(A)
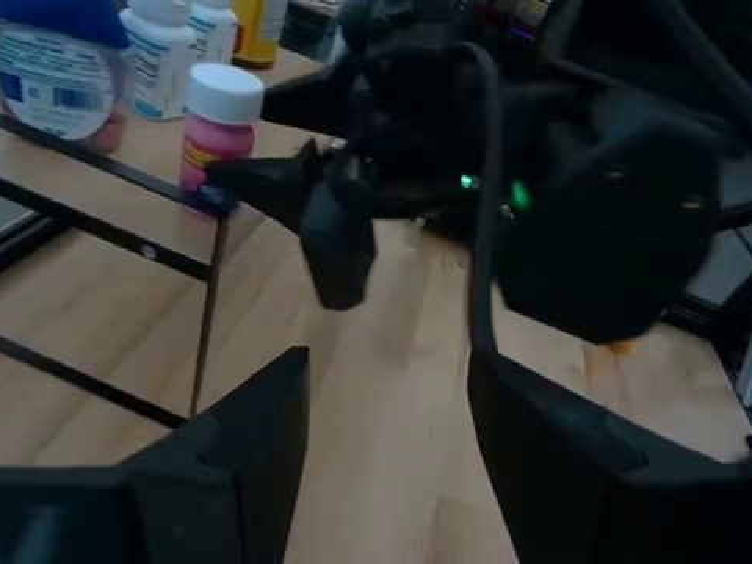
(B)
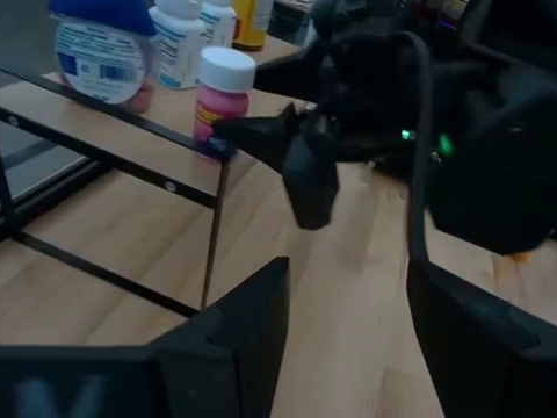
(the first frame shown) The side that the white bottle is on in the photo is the left.
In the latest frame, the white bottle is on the left.
